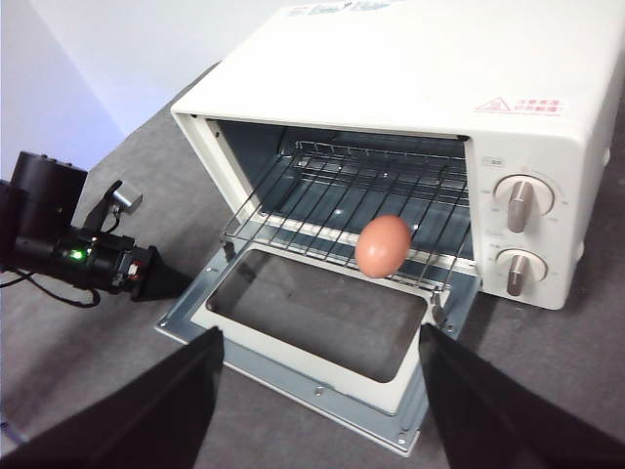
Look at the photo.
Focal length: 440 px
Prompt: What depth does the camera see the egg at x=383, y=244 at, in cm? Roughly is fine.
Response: Approximately 36cm.

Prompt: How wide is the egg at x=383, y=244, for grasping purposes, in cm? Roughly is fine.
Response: Looks like 4cm.

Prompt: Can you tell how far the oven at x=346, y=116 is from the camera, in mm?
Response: It's about 323mm away.

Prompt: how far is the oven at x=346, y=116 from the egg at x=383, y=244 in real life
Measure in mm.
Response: Best guess: 109mm.

